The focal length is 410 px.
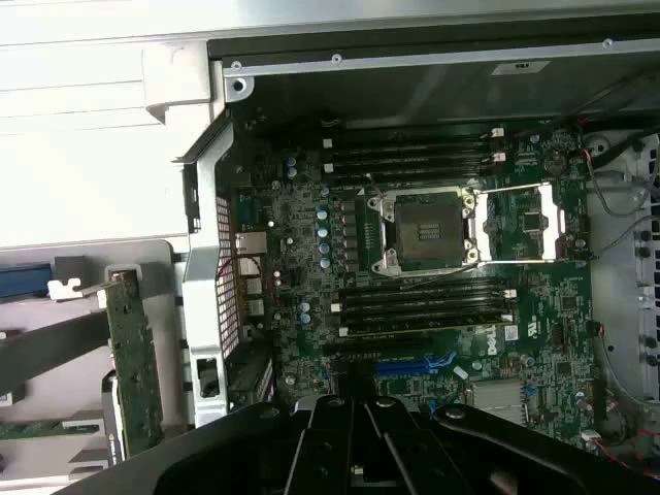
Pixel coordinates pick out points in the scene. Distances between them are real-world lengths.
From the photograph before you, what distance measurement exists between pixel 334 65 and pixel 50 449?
0.406 metres

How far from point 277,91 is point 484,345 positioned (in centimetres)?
27.2

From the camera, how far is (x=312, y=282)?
35.2cm

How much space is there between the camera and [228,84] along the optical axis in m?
0.202

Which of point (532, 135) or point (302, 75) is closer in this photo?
point (302, 75)

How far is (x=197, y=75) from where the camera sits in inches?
7.80

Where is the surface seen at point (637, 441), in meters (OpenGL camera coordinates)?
(0.276, -0.169, -0.359)

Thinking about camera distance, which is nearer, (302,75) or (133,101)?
(302,75)

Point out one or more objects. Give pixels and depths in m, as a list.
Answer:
- gpu (130, 360): 0.305 m
- motherboard (309, 249): 0.351 m
- CPU socket (426, 229): 0.351 m

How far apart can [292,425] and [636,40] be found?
0.245 meters

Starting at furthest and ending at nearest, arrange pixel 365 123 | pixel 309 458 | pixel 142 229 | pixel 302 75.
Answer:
pixel 142 229
pixel 365 123
pixel 302 75
pixel 309 458

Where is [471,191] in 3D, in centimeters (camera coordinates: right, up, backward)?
(12.3, 5.3, -34.9)

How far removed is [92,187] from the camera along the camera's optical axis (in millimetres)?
366

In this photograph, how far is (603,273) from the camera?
372mm

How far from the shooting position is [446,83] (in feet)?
0.867

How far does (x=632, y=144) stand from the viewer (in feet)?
1.213

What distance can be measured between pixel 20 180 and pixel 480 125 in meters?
0.414

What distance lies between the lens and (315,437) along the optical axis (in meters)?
0.087
